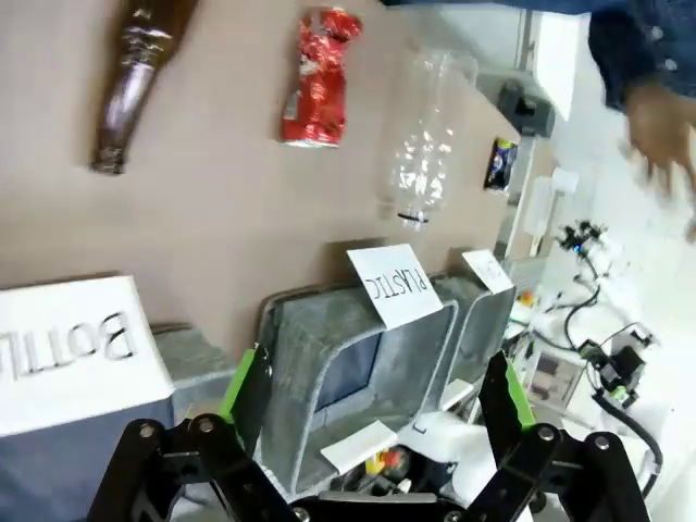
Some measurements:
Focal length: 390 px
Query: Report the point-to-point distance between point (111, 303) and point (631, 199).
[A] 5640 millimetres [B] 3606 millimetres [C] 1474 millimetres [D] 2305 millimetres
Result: B
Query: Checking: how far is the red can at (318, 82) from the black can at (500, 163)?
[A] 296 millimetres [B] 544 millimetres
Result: B
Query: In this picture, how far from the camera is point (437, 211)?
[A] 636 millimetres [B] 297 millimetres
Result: A
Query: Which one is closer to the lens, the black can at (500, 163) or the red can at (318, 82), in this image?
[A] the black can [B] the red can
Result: B
